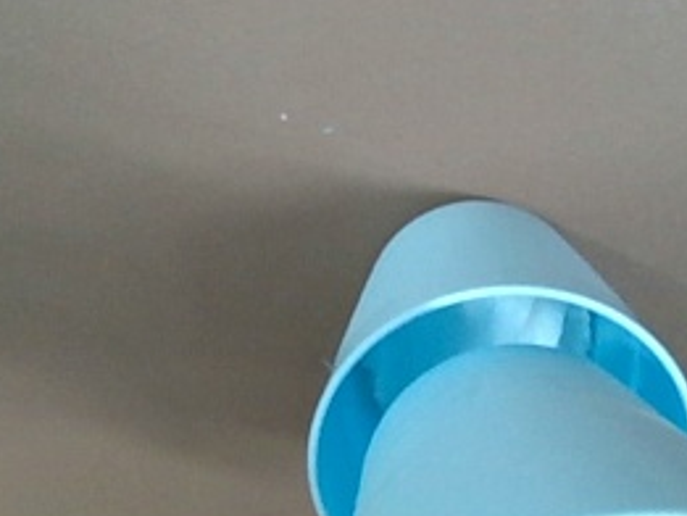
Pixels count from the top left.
1. At what distance from the camera does the spot at pixel (496, 414) appear, in mm? Answer in JSON.
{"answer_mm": 161}
2. What distance separates the spot at pixel (448, 201) from the camera, in mm? Answer in JSON.
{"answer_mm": 257}
3. So how far away from us is the spot at pixel (196, 143) in this picture, in mm? Answer in JSON.
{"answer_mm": 256}
4. What's the 3D distance the spot at pixel (346, 243) to the spot at pixel (448, 201), in mm? Answer in JSON.
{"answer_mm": 29}
5. Along the viewing direction, how far away is the spot at pixel (298, 322), in mm? Answer in JSON.
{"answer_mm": 272}
